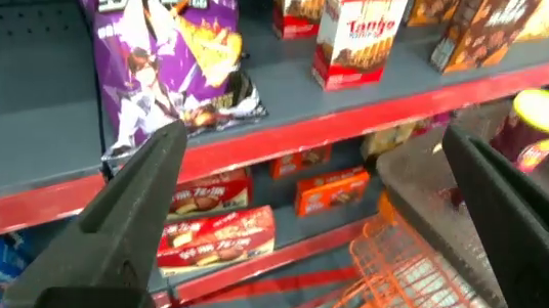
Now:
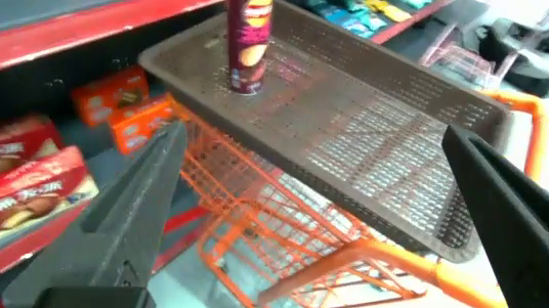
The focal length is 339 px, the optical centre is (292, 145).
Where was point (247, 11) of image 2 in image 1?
[527, 153]
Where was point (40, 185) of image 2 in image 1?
[235, 239]
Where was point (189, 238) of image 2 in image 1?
[320, 299]
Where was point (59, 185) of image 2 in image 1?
[248, 242]
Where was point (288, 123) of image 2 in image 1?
hidden
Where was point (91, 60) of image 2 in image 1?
hidden
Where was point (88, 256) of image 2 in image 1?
on the gripper
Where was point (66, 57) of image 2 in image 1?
hidden
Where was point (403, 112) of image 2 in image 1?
out of view
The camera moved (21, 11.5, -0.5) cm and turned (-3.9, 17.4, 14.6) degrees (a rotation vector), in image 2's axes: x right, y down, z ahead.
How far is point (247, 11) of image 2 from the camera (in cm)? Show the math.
In image 1: (527, 153)
Lens distortion: small
With the camera's turn undone = (527, 153) rotated by (3.9, -17.4, -14.6) degrees = (392, 91)
Shift in x = 392 − 247 = 145 px
Pixels from centre = 392 − 292 = 100 px
Depth = (focal length × move right − pixels from centre × move ahead) / shift = (339 × 21 − 100 × (-0.5)) / 145 = (7119 − (-50)) / 145 = 7169 / 145 = 49.4 cm
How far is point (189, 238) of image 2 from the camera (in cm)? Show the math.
In image 1: (320, 299)
Lens distortion: small
With the camera's turn undone = (320, 299) rotated by (3.9, -17.4, -14.6) degrees = (252, 274)
Shift in x = 252 − 189 = 63 px
Pixels from centre = 252 − 292 = -40 px
Depth = (focal length × move right − pixels from centre × move ahead) / shift = (339 × 21 − (-40) × (-0.5)) / 63 = (7119 − 20) / 63 = 7099 / 63 = 112.7 cm
